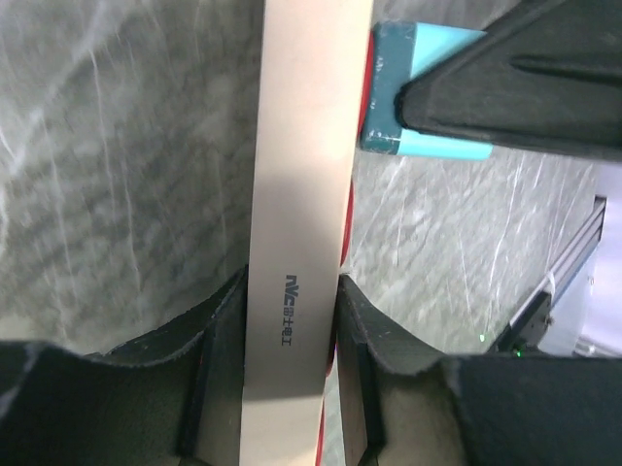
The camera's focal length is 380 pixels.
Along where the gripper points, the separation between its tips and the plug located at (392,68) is 0.033 m.
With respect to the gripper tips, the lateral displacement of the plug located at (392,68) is 0.031 m to the right.
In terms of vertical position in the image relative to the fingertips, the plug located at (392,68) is further up.
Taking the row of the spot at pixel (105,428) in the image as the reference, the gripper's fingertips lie above it.
